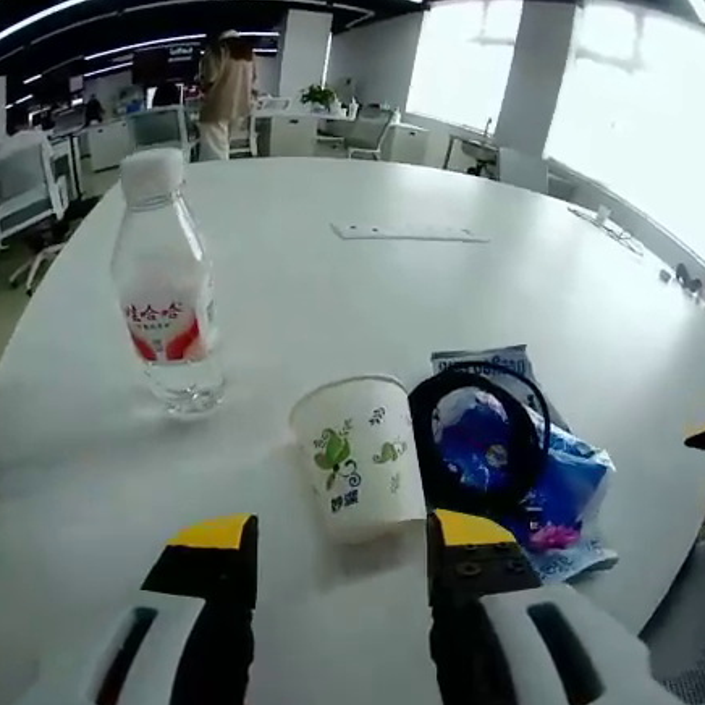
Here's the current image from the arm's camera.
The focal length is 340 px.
Would you say the paper cup seen at (353,426) is wider than 0.09 m? (yes/no)
no
Please report the distance between the lens and the bottle seen at (162,264). Round it.
approximately 0.14 m
